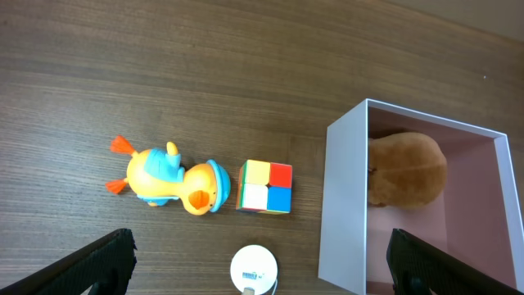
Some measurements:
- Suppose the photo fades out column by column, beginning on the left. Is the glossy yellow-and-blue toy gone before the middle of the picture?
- yes
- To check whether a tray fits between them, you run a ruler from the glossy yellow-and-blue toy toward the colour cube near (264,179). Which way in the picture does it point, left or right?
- right
